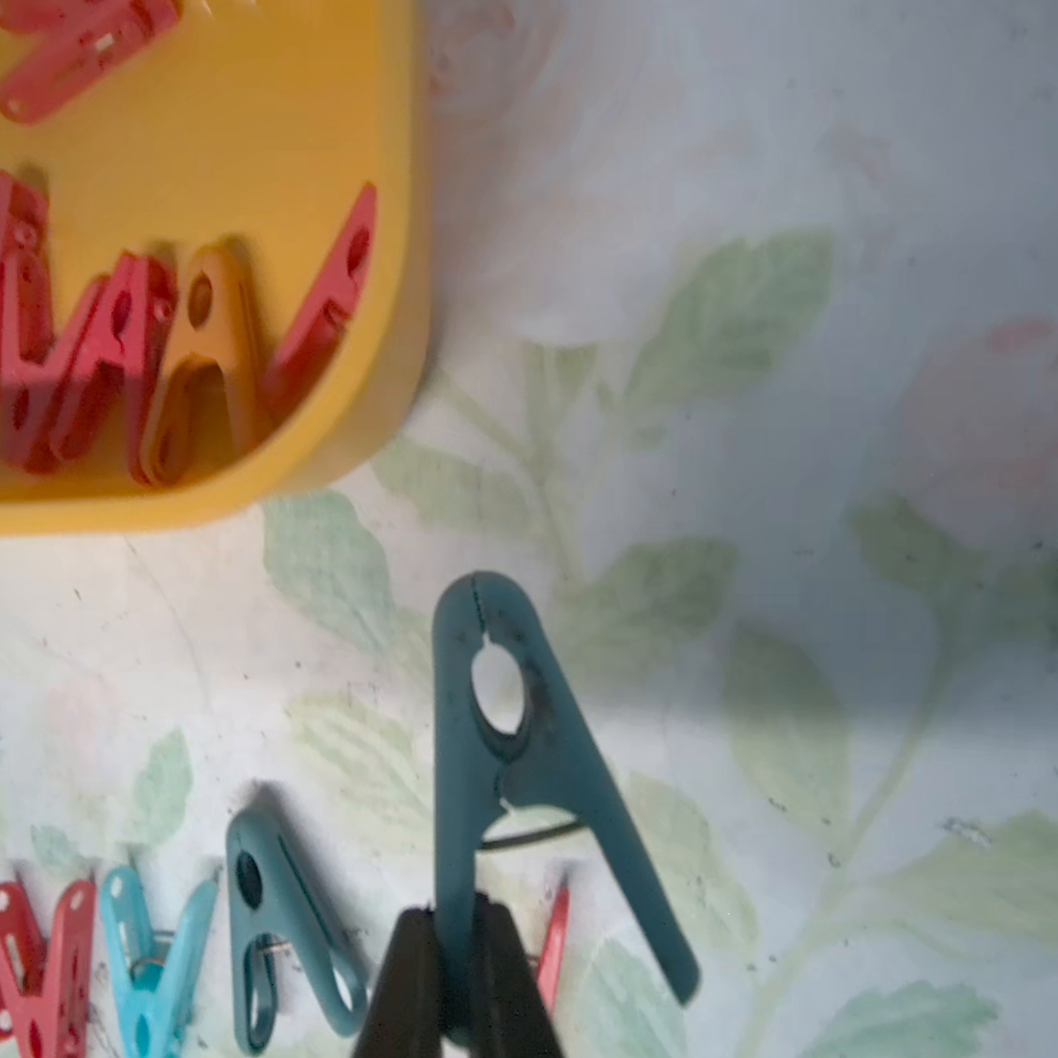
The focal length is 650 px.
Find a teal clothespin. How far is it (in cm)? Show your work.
Pixel: (280, 907)
Edges: (231, 932), (339, 927)
Size in pixels = √((339 − 231)² + (932 − 927)²) = 108 px
Real size ≈ 2.8 cm
Distance = focal length × real size ÷ size in pixels = 650 × 2.8 ÷ 108 = 16.9 cm
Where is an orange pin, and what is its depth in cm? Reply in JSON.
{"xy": [210, 340], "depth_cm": 16.8}
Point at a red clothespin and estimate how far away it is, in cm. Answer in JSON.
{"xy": [101, 11], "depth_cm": 17.9}
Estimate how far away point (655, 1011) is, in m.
0.163
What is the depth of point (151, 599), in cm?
19.0
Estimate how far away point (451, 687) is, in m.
0.090
